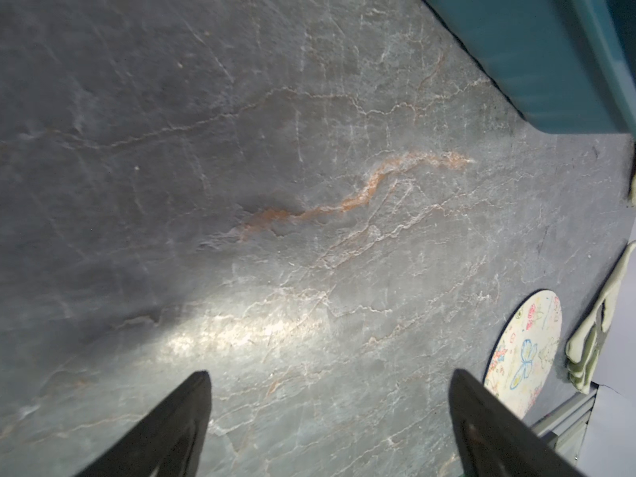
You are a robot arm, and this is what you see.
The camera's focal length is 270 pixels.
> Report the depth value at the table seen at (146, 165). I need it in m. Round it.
Looks like 0.10 meters.
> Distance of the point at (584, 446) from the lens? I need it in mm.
559 millimeters from the camera.
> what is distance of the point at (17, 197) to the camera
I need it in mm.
Maybe 86 millimeters.
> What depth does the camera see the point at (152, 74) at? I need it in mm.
Estimated at 96 millimeters.
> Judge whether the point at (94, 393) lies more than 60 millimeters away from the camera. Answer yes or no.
Yes
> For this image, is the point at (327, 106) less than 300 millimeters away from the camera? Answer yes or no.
Yes
